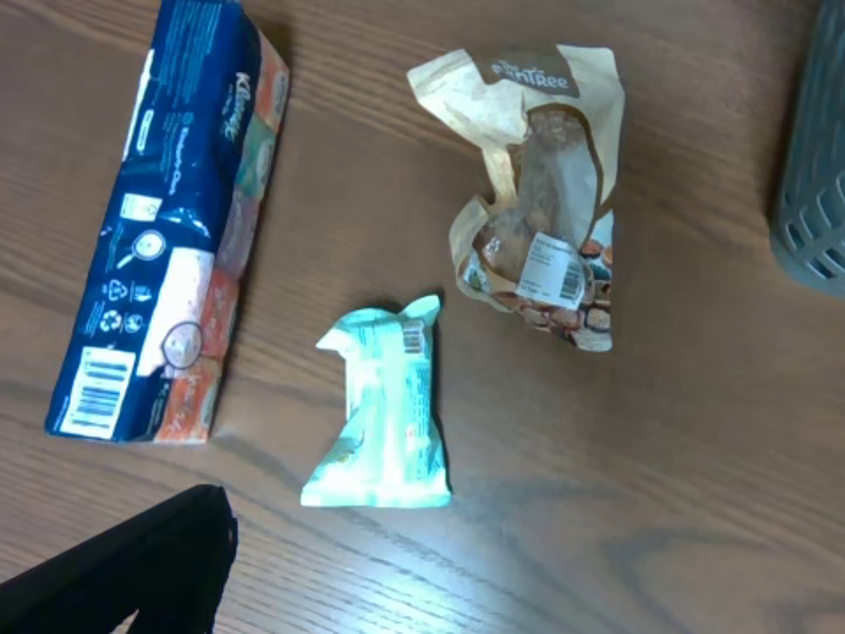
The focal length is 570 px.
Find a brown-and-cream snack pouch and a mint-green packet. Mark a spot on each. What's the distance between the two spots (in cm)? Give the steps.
Brown-and-cream snack pouch: pixel (532, 104), depth ≈ 35.5 cm
Mint-green packet: pixel (381, 469), depth ≈ 33.1 cm
Difference in the image plane ≈ 23.7 cm
Depth difference = 35.5 − 33.1 = 2.4 cm
Distance = √(difference in the image plane² + depth difference²) = √(23.7² + 2.4²) = 23.8 cm
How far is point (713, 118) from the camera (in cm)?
41.3
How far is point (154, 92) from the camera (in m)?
0.331
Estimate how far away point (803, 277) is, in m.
0.375
